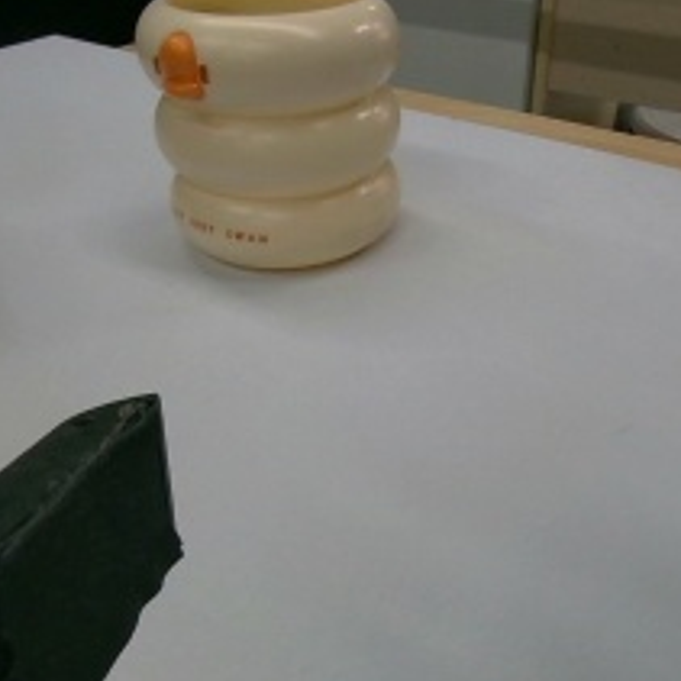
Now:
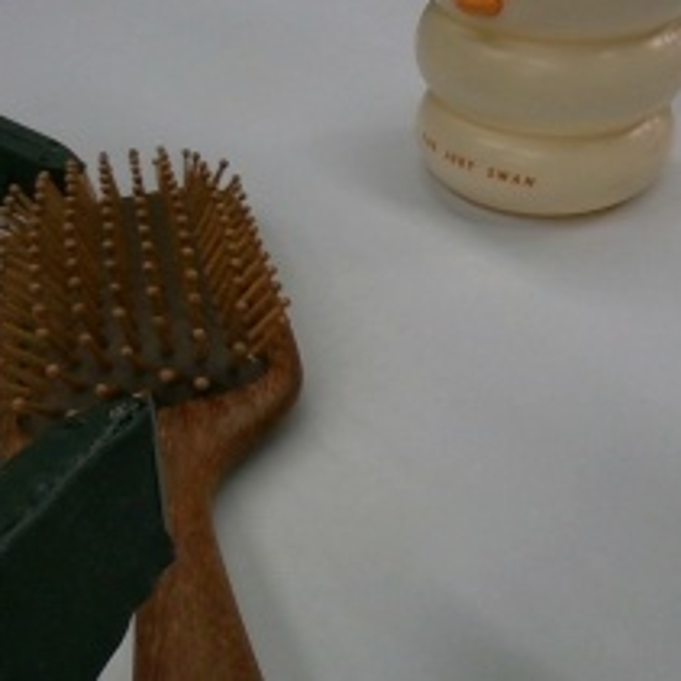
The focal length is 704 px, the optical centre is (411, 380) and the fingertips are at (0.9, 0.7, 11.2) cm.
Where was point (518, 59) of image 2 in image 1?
[242, 135]
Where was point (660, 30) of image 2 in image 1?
[358, 103]
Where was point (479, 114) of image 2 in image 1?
[215, 185]
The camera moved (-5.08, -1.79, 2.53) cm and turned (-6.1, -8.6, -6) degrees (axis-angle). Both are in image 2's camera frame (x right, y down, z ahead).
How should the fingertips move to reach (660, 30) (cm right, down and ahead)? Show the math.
In image 1: (358, 103)
Lens distortion: small
Corrected for the turn = (358, 103) rotated by (6.1, 8.6, 6) degrees = (499, 13)
Disparity in x = 499 - 660 = -161 px
Pixels from centre = 499 - 411 = 88 px
Depth = (focal length * move right - pixels from centre * move ahead) / disparity = (704 * (-5.08) - 88 * 2.53) / (-161) = (-3576.32 - 222.64) / (-161) = -3798.96 / (-161) = 23.6 cm
Right of the camera = (x - centre x) * depth / focal length = (660 - 411) * 23.6 / 704 = 8.3 cm
Down from the camera = (y - centre y) * depth / focal length = (30 - 380) * 23.6 / 704 = -11.7 cm
From the fingertips = (right, down, depth) - fingertips = (8.3, -11.7, 23.6) - (0.9, 0.7, 11.2) = (7.4, -12.4, 12.4) cm
Between the fingers? no
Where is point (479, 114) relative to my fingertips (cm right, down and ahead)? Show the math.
In image 1: (215, 185)
Lens distortion: small
Corrected for the turn = (215, 185) rotated by (6.1, 8.6, 6) degrees = (345, 94)
Disparity in x = 345 - 479 = -134 px
Pixels from centre = 345 - 411 = -66 px
Depth = (focal length * move right - pixels from centre * move ahead) / disparity = (704 * (-5.08) - (-66) * 2.53) / (-134) = (-3576.32 - (-166.98)) / (-134) = -3409.34 / (-134) = 25.4 cm
Right of the camera = (x - centre x) * depth / focal length = (479 - 411) * 25.4 / 704 = 2.5 cm
Down from the camera = (y - centre y) * depth / focal length = (114 - 380) * 25.4 / 704 = -9.6 cm
From the fingertips = (right, down, depth) - fingertips = (2.5, -9.6, 25.4) - (0.9, 0.7, 11.2) = (1.6, -10.3, 14.2) cm
Between the fingers? no
